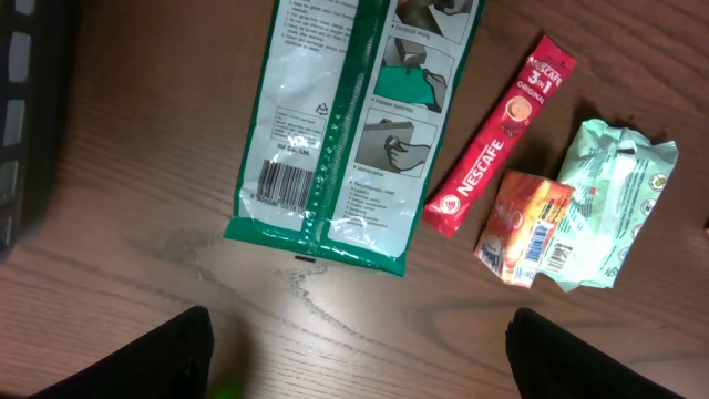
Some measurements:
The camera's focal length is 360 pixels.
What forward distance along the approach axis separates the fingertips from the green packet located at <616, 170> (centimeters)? The green packet located at <616, 170> is 17.2 cm ahead.
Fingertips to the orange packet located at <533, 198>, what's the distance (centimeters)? 18.2 cm.
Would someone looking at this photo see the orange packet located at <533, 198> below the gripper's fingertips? No.
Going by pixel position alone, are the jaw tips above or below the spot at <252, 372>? In the camera image, the jaw tips are above the spot at <252, 372>.
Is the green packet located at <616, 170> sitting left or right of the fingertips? For the green packet located at <616, 170>, it's right.
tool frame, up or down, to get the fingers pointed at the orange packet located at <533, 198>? For pointing at the orange packet located at <533, 198>, the required vertical shift in the gripper frame is down.
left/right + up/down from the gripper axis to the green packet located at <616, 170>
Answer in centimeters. To line the gripper up with the green packet located at <616, 170> in its own frame, it should move 18.9 cm right and 2.2 cm down.
